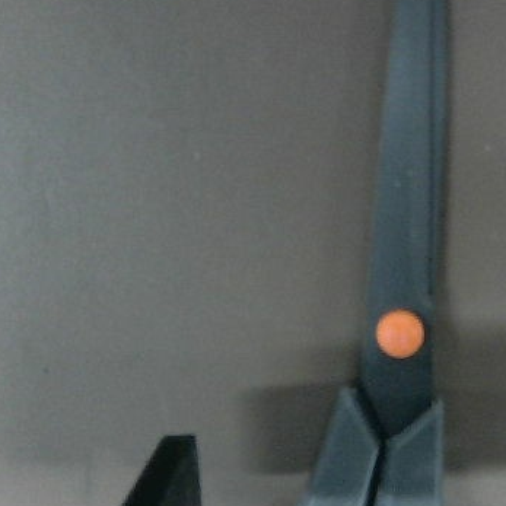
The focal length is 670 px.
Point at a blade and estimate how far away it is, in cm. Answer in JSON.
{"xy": [403, 270], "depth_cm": 15.1}
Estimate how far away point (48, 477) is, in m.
0.165
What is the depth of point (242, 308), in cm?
15.6
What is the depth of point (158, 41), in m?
0.145
